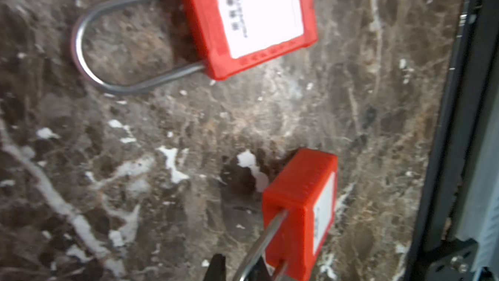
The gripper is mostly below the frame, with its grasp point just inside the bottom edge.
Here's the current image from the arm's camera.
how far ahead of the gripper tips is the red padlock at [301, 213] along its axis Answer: approx. 15 millimetres
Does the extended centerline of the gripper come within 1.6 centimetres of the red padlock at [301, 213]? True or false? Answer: false
